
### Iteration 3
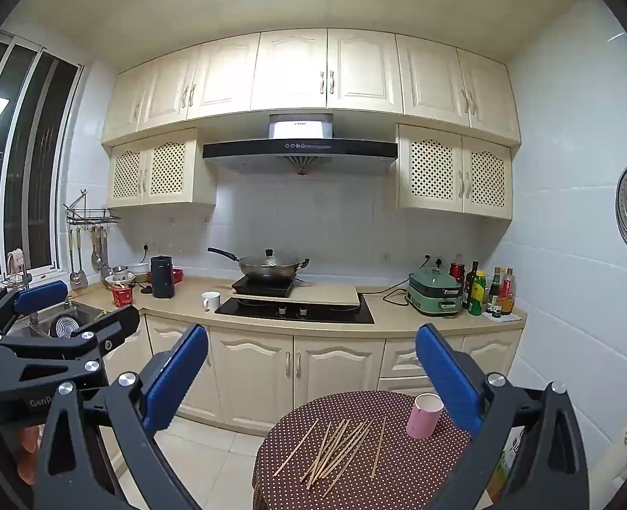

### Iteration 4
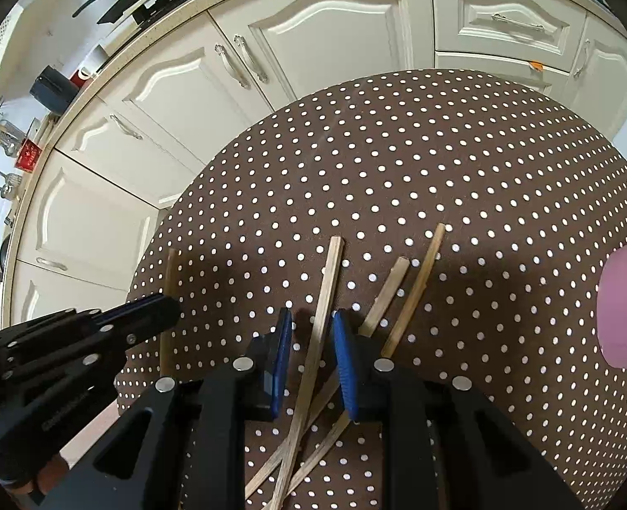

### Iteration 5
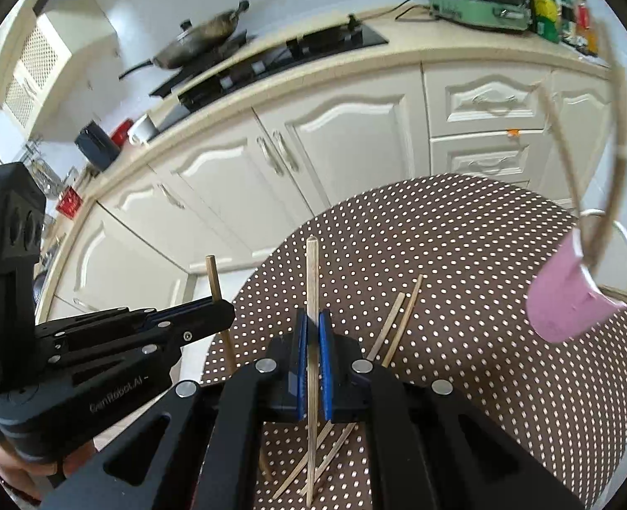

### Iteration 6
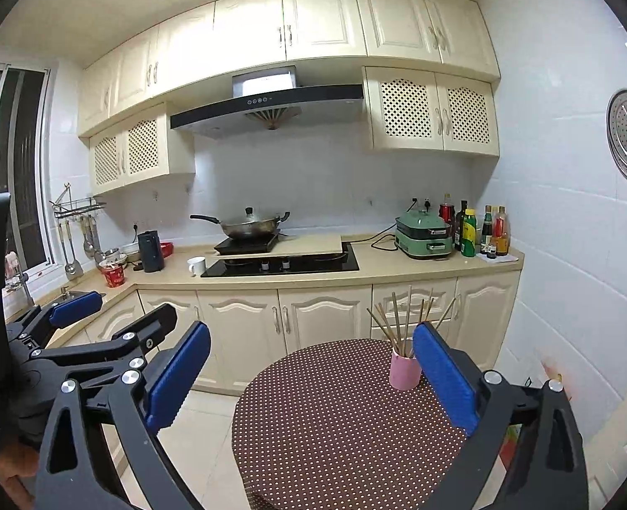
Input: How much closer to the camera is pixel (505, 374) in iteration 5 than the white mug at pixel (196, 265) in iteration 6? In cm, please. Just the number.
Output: 100.0
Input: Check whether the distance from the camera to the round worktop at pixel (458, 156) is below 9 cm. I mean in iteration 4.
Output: No
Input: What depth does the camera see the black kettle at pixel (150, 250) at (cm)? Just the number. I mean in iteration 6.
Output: 124.6
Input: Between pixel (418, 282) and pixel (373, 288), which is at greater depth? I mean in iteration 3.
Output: pixel (373, 288)
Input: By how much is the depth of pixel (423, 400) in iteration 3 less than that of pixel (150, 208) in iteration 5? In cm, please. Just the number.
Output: 26.5
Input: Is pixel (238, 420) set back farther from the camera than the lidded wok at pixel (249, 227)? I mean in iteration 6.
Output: No
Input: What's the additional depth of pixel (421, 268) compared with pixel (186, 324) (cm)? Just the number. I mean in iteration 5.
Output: 13.2
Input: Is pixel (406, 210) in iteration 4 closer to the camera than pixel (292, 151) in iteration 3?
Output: Yes
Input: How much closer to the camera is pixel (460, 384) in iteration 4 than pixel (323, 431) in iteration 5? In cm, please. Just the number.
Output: 13.4
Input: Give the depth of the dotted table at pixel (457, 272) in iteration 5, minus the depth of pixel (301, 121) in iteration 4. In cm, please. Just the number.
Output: 6.4
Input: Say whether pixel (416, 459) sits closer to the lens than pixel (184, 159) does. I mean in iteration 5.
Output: Yes
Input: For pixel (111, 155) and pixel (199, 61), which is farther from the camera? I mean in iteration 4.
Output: pixel (111, 155)
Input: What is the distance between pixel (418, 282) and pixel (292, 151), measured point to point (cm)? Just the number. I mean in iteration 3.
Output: 89.5
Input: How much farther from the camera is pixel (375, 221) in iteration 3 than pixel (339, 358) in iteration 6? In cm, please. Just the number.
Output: 84.2
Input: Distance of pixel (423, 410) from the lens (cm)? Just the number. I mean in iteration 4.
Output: 5.6
